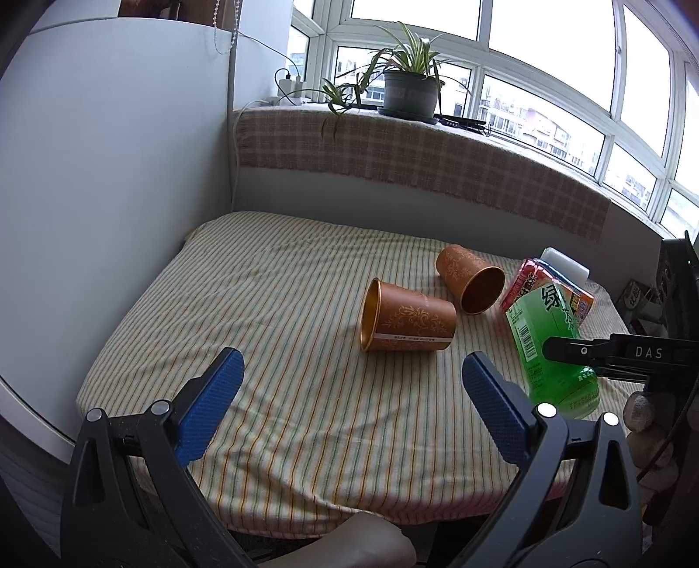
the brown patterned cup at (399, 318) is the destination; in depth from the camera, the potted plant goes closer
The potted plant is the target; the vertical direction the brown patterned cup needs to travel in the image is up.
